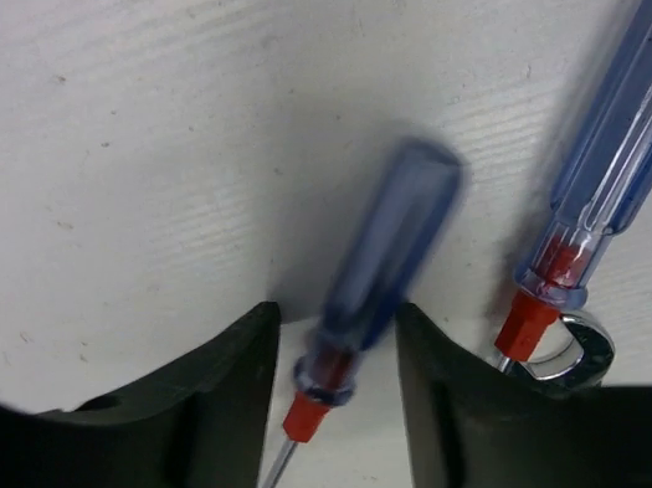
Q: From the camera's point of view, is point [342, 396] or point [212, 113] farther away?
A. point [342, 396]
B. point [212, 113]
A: A
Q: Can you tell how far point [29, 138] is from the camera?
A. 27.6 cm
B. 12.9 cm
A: B
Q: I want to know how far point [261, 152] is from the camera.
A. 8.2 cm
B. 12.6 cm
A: B
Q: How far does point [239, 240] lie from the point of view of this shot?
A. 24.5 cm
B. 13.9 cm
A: B
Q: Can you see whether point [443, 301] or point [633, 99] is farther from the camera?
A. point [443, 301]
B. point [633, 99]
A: A
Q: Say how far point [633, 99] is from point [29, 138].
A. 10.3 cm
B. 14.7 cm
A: B
